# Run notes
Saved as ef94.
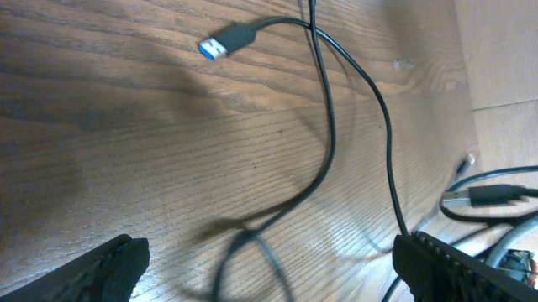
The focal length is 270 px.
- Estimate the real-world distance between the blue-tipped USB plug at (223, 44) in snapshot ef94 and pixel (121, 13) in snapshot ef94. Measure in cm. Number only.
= 6.1
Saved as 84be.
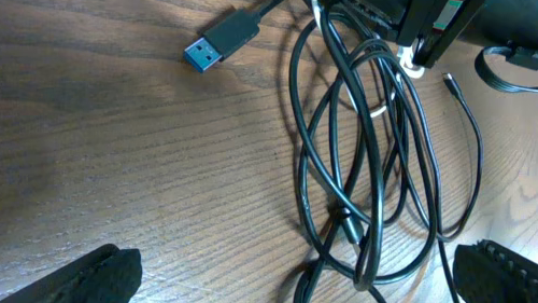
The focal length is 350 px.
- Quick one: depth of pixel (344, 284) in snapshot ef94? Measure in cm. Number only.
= 24.6
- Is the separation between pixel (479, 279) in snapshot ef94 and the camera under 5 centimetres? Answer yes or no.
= no
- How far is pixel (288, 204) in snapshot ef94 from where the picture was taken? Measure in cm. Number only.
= 20.8
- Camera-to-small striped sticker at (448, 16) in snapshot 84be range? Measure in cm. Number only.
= 14.9
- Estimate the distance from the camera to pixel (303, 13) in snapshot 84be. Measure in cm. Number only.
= 21.2
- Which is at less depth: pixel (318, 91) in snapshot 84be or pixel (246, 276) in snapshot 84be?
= pixel (246, 276) in snapshot 84be
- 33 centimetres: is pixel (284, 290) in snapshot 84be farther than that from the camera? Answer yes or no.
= no
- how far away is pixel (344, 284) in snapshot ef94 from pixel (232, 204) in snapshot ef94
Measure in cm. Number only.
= 14.6
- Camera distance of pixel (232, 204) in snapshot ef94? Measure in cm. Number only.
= 17.2
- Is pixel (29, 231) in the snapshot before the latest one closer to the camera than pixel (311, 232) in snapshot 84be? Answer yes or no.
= yes
